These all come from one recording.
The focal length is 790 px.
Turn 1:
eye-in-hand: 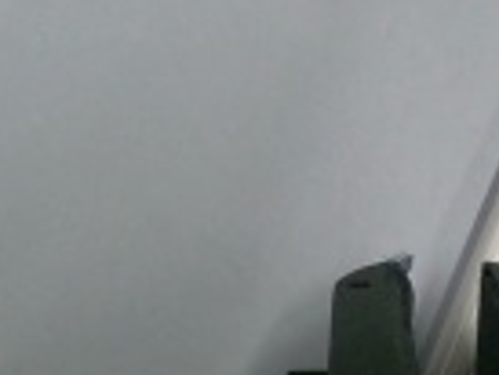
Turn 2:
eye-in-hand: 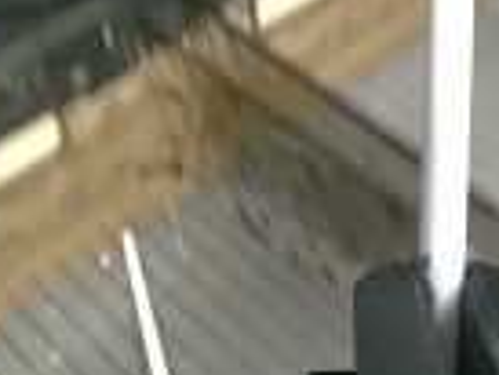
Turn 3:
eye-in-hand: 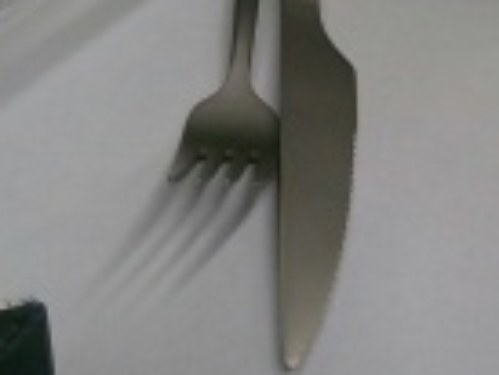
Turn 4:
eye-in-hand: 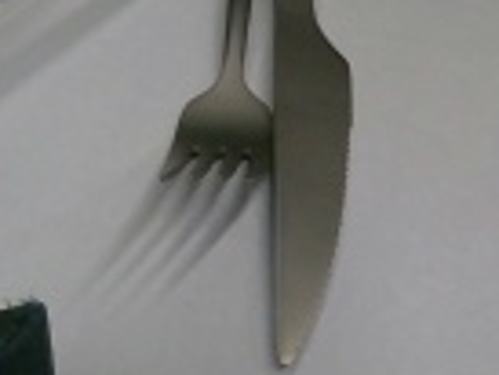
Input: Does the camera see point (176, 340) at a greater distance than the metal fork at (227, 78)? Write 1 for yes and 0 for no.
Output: 0
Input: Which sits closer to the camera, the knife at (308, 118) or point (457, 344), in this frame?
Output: point (457, 344)
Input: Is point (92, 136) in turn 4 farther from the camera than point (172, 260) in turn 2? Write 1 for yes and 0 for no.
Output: 0
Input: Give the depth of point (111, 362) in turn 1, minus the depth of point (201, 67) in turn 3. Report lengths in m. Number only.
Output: -0.119
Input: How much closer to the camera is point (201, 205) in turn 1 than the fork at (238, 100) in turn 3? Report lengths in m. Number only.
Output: 0.079
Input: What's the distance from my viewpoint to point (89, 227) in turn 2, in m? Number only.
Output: 0.310
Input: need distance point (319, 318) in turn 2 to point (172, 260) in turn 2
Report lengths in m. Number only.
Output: 0.060
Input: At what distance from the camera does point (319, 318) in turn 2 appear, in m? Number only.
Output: 0.274
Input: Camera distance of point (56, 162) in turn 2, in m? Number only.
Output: 0.296
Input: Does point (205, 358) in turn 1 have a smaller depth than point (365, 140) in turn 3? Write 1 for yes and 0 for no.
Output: 1
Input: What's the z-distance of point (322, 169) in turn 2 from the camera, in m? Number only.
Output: 0.248
